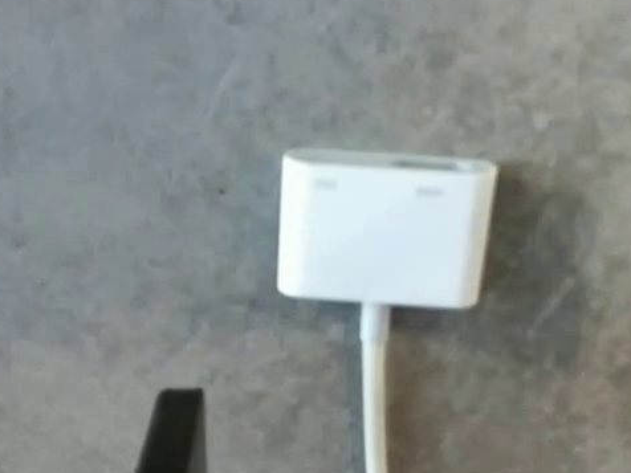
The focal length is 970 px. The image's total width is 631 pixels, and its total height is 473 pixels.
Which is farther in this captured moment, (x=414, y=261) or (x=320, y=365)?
(x=320, y=365)

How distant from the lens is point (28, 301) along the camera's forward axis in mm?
190

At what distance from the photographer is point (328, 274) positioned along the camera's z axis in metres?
0.172

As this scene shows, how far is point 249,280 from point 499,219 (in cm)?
4.8

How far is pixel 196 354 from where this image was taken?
19.3 centimetres

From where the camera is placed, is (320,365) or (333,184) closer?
(333,184)

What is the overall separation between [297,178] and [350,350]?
0.042 m

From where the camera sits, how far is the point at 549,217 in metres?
0.178

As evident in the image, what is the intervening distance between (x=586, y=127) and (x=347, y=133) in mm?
41

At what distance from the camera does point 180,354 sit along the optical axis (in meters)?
0.193

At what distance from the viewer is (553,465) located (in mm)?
199

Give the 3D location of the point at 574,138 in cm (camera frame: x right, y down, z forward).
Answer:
(4.5, -1.7, 17.3)

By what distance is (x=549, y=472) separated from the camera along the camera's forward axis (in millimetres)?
200

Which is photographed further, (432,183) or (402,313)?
(402,313)

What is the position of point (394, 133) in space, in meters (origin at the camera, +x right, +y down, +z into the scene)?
(0.014, -0.018, 0.174)

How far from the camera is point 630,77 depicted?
0.168m

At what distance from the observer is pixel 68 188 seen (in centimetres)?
18.0

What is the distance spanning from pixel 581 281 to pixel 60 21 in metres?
0.105

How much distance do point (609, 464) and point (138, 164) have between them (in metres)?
0.112

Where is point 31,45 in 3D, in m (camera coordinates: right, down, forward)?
(-0.049, -0.033, 0.170)

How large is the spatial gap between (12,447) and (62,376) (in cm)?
2.2
